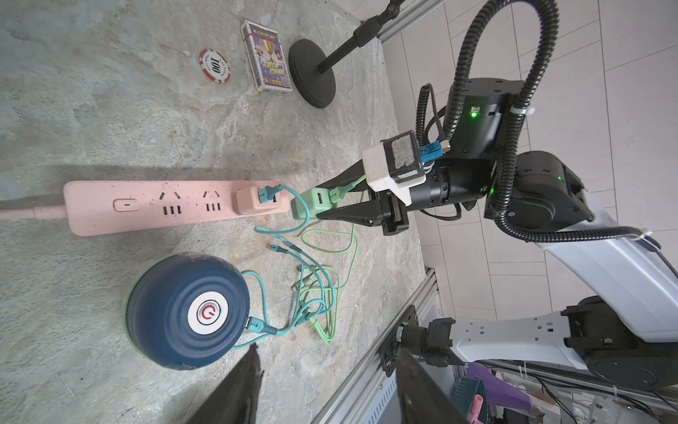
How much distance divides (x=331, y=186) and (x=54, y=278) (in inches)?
10.58

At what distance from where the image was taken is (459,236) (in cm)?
76.0

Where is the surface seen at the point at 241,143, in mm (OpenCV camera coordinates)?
(-125, -105, 337)

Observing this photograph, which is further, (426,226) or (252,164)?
(426,226)

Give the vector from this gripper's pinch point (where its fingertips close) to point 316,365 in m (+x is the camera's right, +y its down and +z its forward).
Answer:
(-0.021, 0.175, 0.304)

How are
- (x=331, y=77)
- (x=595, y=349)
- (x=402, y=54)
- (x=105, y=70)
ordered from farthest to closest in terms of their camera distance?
(x=402, y=54) → (x=331, y=77) → (x=595, y=349) → (x=105, y=70)

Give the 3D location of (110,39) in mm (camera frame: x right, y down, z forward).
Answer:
(-222, -176, 241)

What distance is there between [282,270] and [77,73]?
0.298 meters

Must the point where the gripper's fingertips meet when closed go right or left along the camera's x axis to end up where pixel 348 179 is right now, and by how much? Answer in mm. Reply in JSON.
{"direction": "right", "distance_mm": 23}

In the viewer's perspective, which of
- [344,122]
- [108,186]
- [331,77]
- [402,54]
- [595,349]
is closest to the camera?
[108,186]

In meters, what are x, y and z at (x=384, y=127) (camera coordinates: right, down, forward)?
(0.158, -0.253, 0.670)

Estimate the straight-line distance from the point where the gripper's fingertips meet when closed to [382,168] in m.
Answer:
0.152

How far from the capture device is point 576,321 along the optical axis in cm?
36.0

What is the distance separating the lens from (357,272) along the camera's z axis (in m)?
0.506

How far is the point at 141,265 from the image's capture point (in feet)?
0.794

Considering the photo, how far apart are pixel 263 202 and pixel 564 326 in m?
0.479

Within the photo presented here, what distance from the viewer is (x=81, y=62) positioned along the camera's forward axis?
0.224 metres

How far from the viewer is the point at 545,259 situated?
2.146ft

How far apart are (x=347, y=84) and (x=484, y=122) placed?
1.278 feet

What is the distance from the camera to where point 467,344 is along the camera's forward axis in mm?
468

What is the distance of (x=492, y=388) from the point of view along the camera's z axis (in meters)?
0.851

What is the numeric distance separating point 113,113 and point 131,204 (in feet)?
0.310

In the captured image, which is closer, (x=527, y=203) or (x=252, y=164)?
(x=527, y=203)

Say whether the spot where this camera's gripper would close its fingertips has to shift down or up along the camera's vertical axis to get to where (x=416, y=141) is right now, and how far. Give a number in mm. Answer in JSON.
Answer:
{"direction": "up", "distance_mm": 114}

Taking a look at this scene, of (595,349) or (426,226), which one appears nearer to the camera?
(595,349)

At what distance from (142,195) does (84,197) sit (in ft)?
0.128

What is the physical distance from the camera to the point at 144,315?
163mm
